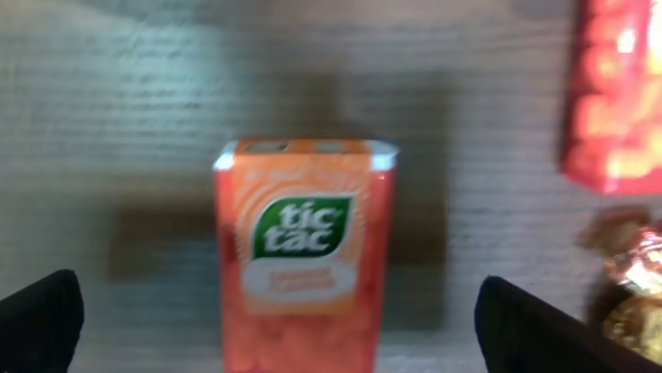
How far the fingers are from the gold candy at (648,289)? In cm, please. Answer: Estimated at 9.1cm.
